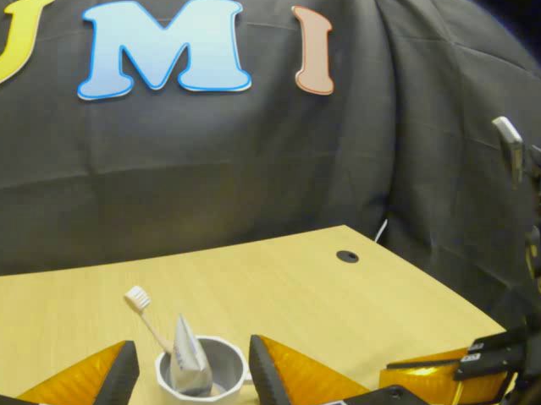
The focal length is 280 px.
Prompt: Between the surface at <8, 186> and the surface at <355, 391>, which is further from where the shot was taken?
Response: the surface at <8, 186>

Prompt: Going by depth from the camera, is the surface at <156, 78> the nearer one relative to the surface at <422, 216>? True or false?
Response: true

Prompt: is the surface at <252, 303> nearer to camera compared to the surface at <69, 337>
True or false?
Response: false

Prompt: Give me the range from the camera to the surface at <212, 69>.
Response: 521 mm

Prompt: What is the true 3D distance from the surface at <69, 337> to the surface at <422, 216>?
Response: 980 mm

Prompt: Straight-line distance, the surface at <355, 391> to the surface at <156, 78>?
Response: 596 mm

